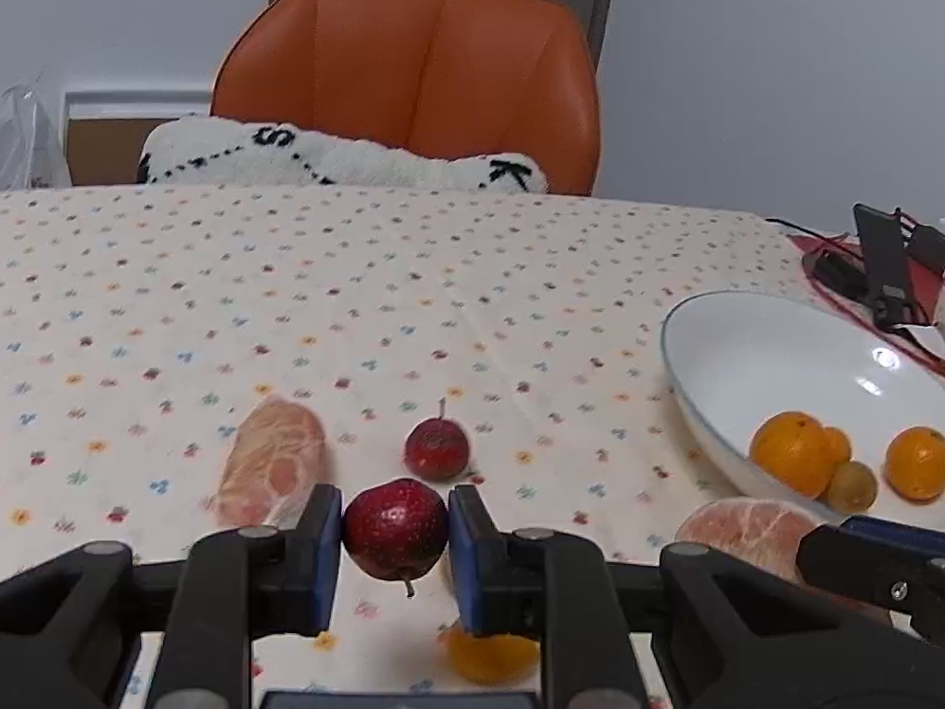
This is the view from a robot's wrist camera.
If someone looks at this photo as it is, which side, right or left, should they search for the white plate at (x=745, y=357)?
Answer:
right
Facing the same way as the lens, would the white plate at (x=745, y=357) be off to your right or left?
Answer:
right
